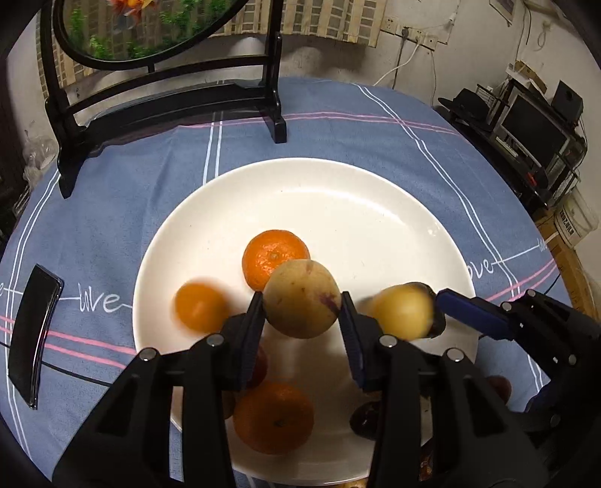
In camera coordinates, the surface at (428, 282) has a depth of 17.5 cm.
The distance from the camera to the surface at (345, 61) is 76.1 cm.
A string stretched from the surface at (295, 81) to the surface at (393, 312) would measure 48.1 cm.
